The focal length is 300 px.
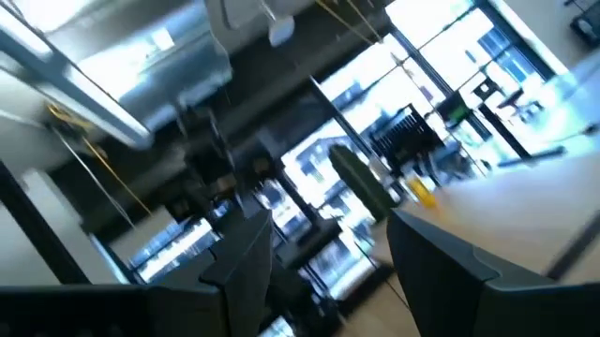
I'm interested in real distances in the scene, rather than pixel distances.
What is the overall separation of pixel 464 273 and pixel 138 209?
366.9 cm

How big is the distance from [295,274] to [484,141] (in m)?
2.804

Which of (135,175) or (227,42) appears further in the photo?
(135,175)

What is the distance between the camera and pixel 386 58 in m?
3.404

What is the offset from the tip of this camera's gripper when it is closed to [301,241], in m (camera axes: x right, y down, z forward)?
(-0.033, 0.272, 1.107)

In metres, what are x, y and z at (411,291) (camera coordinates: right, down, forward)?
(0.030, 0.036, 0.088)

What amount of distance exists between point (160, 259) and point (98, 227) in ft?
2.420

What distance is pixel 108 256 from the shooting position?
2.931 metres

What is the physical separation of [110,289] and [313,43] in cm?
363.0

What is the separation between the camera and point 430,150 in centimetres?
254.5

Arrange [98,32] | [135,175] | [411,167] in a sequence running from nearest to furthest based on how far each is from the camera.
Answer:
[98,32] → [411,167] → [135,175]

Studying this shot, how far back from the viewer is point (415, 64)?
336.8 centimetres

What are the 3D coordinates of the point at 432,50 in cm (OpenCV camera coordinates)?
(141.8, -135.3, 340.7)

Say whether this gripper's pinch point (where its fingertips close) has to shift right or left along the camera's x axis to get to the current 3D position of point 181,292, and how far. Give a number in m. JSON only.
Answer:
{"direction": "left", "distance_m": 0.028}

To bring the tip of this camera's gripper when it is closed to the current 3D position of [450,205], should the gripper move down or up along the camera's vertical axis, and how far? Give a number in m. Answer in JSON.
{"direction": "down", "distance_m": 0.035}

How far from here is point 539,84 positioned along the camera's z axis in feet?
11.016

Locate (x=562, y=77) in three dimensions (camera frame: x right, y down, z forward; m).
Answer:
(2.814, -1.022, 3.315)

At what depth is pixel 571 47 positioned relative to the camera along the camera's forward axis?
3350 mm

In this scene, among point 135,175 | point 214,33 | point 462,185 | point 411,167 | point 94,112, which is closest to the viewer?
point 462,185

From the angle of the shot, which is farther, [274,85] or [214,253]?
[274,85]

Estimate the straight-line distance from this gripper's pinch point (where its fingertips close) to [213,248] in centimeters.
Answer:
4.9

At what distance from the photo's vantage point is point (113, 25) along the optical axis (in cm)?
206.4

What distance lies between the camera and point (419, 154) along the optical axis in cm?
252.6

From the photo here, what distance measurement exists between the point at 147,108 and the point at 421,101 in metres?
2.820

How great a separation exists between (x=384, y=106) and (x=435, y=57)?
2.676ft

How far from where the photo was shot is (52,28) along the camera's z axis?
5.994 feet
